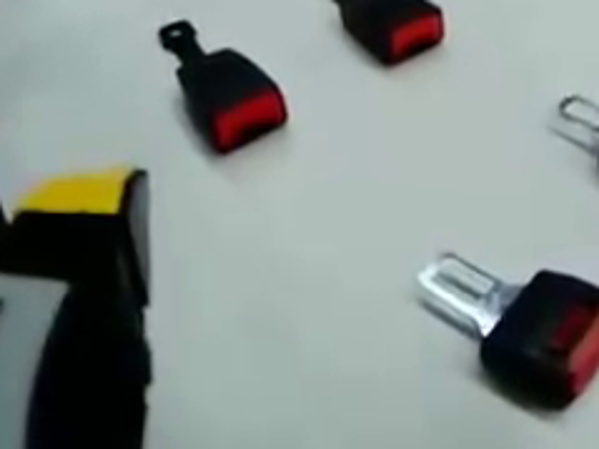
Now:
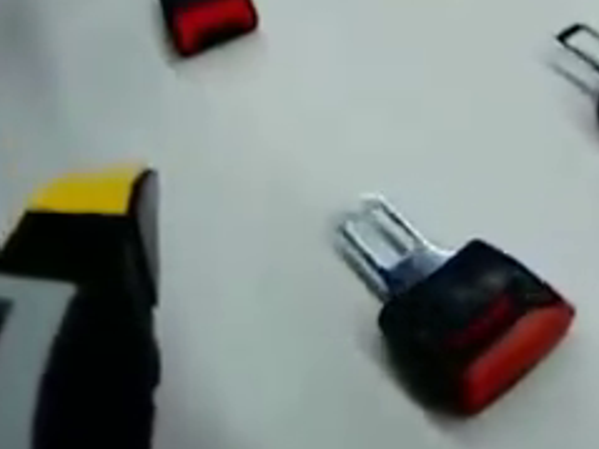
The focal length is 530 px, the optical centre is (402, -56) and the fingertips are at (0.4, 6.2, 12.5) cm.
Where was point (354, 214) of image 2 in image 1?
[430, 268]
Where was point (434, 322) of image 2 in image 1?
[528, 335]
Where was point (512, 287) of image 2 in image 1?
[584, 298]
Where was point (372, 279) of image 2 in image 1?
[454, 318]
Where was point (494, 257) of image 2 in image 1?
[561, 279]
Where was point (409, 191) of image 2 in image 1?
[466, 245]
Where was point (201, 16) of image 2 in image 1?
[237, 115]
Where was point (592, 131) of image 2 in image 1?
[597, 179]
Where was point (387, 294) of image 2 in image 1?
[471, 328]
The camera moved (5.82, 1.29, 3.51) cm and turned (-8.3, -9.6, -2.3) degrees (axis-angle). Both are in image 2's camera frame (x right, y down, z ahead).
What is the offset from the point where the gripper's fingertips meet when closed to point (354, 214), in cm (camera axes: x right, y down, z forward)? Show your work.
Same point in image 1: (430, 268)
Lens distortion: noticeable, but triangulation still works here
With the camera's turn undone = (430, 268) rotated by (8.3, 9.6, 2.3) degrees = (504, 178)
Parallax in x = 504 - 354 = 150 px
Pixels from centre = 504 - 402 = 102 px
Depth = (focal length * move right - pixels from centre * move ahead) / parallax = (530 * 5.82 - 102 * 3.51) / 150 = (3084.6 - 358.02) / 150 = 2726.58 / 150 = 18.2 cm
Right of the camera: about -1.8 cm
Down from the camera: about 10.3 cm
From the fingertips = (right, down, depth) - fingertips = (-1.8, 10.3, 18.2) - (0.4, 6.2, 12.5) = (-2.2, 4.1, 5.7) cm
If I closed now, would that point be between the fingertips? no
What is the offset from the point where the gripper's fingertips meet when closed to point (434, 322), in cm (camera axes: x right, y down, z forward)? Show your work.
Same point in image 1: (528, 335)
Lens distortion: too large to triangulate
Estimated depth: about 12.4 cm
Right of the camera: about 0.9 cm
Down from the camera: about 10.9 cm
From the fingertips = (right, down, depth) - fingertips = (0.9, 10.9, 12.4) - (0.4, 6.2, 12.5) = (0.5, 4.7, -0.1) cm
If I closed now, would that point be between the fingertips? no
